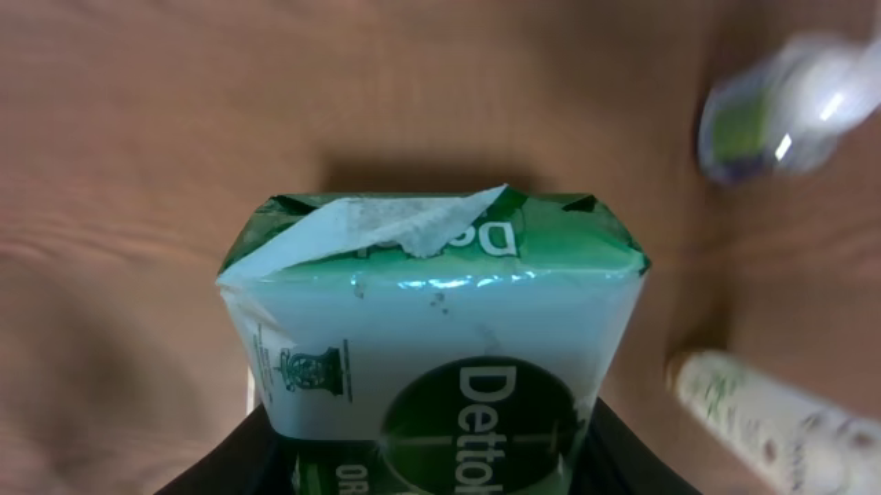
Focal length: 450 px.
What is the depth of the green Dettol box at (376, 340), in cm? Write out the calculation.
Real size ≈ 5.2 cm
Edges: (244, 342), (620, 338)
Size in pixels = √((620 − 244)² + (342 − 338)²) = 376 px
Distance from the camera = focal length × real size / size in pixels = 450 × 5.2 / 376 = 6.2 cm
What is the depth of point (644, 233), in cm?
37.6
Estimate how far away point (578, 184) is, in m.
0.379
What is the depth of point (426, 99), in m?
0.386
